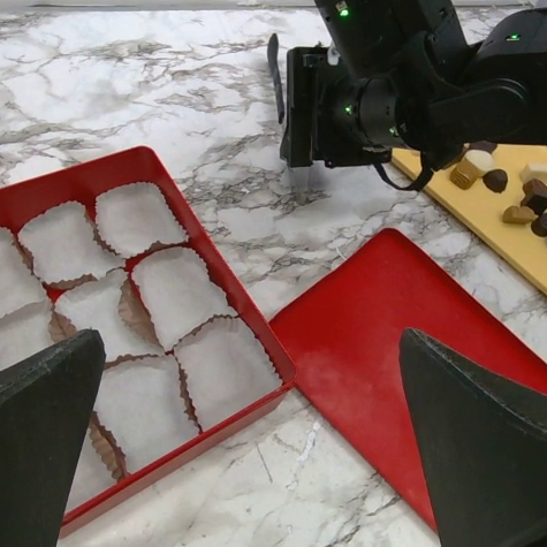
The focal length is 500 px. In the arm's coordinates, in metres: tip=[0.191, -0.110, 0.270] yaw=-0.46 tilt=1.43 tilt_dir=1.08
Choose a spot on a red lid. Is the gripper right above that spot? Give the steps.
Red lid: at (389, 293)
Spot straight below the gripper: (193, 487)
Error right in the picture ≈ 0.176 m
Error up in the picture ≈ 0.180 m
Picture right, in the arm's axes = (cos(yaw), sin(yaw)) = (cos(-0.46), sin(-0.46)) = (0.896, -0.444)
Picture up, in the arm's axes = (-sin(yaw), cos(yaw)) = (0.444, 0.896)
Move = error right * picture right + error up * picture up = 0.176 * (0.896, -0.444) + 0.180 * (0.444, 0.896) = (0.238, 0.083) m
New position = tip + move = (0.191, -0.110) + (0.238, 0.083) = (0.429, -0.027) m
Distance to move = sqrt(0.238^2 + 0.083^2) = 0.252 m
Lined up (within 0.02 m)? 0.252 >= 0.02, so no
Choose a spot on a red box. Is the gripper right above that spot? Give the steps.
Red box: at (13, 204)
Spot straight below the gripper: (193, 487)
Error right in the picture ≈ -0.166 m
Error up in the picture ≈ 0.205 m
Picture right, in the arm's axes = (cos(yaw), sin(yaw)) = (cos(-0.46), sin(-0.46)) = (0.896, -0.444)
Picture up, in the arm's axes = (-sin(yaw), cos(yaw)) = (0.444, 0.896)
Move = error right * picture right + error up * picture up = -0.166 * (0.896, -0.444) + 0.205 * (0.444, 0.896) = (-0.058, 0.257) m
New position = tip + move = (0.191, -0.110) + (-0.058, 0.257) = (0.133, 0.147) m
Distance to move = sqrt((-0.058)^2 + 0.257^2) = 0.263 m
Lined up (within 0.02 m)? 0.263 >= 0.02, so no
